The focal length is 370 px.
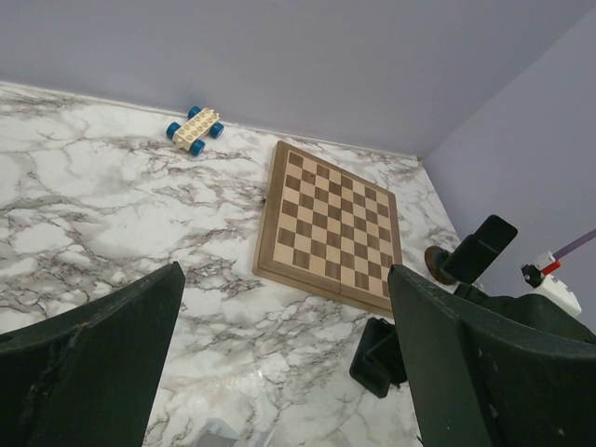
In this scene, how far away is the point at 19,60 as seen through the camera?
0.506m

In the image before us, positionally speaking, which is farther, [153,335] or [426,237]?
[426,237]

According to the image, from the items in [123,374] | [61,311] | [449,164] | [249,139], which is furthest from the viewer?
[449,164]

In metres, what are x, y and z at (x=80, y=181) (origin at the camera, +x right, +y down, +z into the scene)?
(-0.303, -0.065, 0.497)

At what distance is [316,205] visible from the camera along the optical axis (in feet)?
2.176

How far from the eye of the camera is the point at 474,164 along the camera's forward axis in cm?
89.6

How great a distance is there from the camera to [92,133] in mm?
544

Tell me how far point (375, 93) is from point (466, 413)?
0.748 metres

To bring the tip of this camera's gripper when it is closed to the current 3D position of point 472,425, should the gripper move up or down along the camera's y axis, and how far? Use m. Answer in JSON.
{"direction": "down", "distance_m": 0.024}

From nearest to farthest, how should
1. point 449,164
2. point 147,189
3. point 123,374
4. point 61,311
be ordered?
point 123,374
point 61,311
point 147,189
point 449,164

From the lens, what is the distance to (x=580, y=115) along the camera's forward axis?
2.336 ft

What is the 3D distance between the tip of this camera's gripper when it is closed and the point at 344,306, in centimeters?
47.9

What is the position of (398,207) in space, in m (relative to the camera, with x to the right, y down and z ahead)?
(0.223, -0.047, 0.832)

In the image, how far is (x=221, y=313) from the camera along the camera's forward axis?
49.8 centimetres

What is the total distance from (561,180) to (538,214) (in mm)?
81

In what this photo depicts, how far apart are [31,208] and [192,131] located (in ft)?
0.847

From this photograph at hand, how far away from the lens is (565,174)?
2.402 ft

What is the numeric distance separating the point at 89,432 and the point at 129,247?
1.433 ft

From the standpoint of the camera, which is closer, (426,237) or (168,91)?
(168,91)

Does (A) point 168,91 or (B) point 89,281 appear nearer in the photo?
(B) point 89,281

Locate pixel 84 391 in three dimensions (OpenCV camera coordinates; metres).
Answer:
(-0.050, 0.038, 0.083)

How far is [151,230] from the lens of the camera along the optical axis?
1.674ft

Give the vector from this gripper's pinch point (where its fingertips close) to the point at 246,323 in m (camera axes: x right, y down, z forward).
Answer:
(-0.069, 0.115, 0.360)

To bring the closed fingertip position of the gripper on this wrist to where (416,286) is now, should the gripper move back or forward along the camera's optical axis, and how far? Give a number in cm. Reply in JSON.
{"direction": "back", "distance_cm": 3.3}

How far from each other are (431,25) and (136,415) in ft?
2.379

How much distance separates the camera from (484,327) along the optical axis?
8.2 cm

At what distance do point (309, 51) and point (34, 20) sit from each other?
392mm
